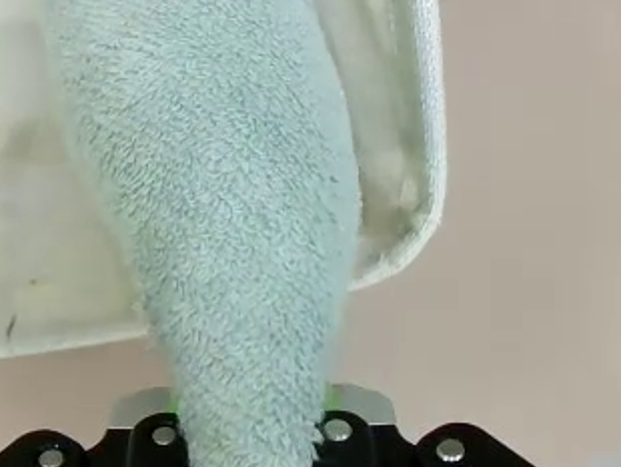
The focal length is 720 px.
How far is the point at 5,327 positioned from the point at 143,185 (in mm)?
113

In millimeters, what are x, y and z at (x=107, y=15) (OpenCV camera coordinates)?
(-38, -41, 126)

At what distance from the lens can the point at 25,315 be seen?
0.209 metres

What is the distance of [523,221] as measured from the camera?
39.0 cm

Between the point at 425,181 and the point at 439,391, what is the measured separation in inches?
11.05

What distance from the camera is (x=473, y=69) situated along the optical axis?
0.333 metres

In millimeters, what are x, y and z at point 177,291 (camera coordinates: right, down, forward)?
(-22, 10, 118)

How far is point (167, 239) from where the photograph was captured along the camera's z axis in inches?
4.69

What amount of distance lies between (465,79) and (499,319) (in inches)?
6.23

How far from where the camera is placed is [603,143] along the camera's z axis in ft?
1.244

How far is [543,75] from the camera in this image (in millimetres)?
346

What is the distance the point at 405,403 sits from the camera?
440 mm

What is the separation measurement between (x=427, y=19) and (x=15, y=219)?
0.157 meters

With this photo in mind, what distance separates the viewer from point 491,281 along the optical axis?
0.406m

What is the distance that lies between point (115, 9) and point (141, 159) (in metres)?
0.030

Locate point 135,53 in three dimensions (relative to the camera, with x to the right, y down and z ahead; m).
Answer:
(-0.031, -0.032, 0.125)

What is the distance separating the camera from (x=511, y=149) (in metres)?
0.363

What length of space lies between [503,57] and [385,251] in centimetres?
17.7
